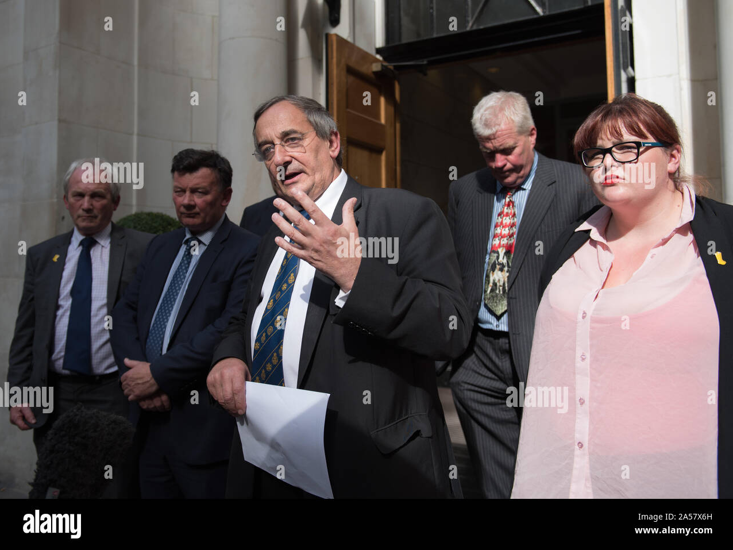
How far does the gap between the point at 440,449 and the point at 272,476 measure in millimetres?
549

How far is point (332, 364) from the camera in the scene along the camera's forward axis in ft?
5.45

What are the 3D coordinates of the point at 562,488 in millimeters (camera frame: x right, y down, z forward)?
(550, 601, 1582)

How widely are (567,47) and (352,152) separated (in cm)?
582

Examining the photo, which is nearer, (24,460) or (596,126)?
(596,126)

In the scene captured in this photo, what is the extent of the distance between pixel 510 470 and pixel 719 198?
2398 mm

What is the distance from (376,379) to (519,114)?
72.2 inches

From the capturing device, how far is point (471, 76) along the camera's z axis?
9832 millimetres

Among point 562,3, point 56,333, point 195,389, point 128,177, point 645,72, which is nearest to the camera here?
point 195,389

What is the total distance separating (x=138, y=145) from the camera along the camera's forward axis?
5802 millimetres

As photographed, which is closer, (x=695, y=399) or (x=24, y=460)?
(x=695, y=399)

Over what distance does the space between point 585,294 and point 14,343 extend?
3.37m

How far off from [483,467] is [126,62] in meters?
5.18

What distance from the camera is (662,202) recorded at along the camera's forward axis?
164cm

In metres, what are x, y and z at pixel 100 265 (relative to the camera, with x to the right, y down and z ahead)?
(-1.63, -0.06, 3.45)

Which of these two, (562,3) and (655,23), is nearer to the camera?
(655,23)

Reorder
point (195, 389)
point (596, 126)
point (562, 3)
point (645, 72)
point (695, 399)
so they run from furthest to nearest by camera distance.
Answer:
point (562, 3), point (645, 72), point (195, 389), point (596, 126), point (695, 399)

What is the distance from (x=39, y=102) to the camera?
516 cm

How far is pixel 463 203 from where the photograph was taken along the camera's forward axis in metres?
3.18

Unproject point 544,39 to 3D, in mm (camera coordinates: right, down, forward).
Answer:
(1624, -2144, 5126)

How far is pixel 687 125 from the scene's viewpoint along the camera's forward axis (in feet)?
12.7

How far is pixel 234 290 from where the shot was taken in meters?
2.67

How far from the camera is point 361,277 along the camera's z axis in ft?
4.88
